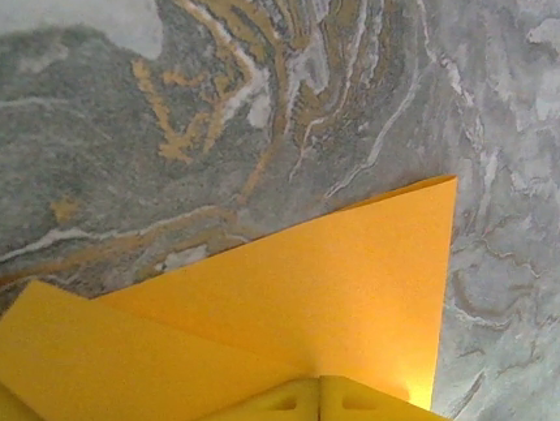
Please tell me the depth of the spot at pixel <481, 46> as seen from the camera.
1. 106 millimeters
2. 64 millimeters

1

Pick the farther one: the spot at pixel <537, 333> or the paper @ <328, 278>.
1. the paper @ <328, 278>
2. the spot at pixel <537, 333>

2

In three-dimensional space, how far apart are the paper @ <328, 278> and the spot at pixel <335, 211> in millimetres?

11 millimeters.

